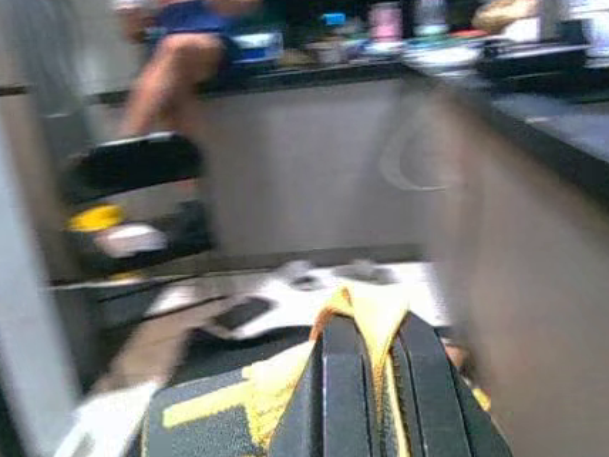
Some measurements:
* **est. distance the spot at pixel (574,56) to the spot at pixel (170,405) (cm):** 98.7
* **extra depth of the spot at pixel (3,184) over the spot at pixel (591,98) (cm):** 25.2
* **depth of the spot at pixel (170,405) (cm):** 11.3
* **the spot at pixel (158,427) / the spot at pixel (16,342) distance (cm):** 120.6
